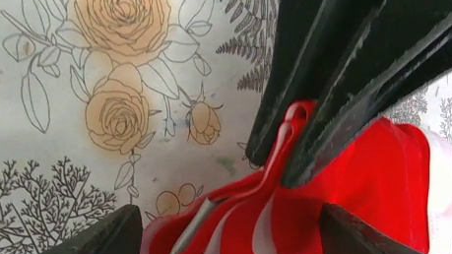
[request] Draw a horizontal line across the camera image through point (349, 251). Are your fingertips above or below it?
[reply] The fingertips appear above point (349, 251) in the camera image.
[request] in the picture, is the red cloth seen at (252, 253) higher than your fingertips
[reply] No.
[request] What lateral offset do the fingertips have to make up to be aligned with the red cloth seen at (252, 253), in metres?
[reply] From here, 0.008 m right.
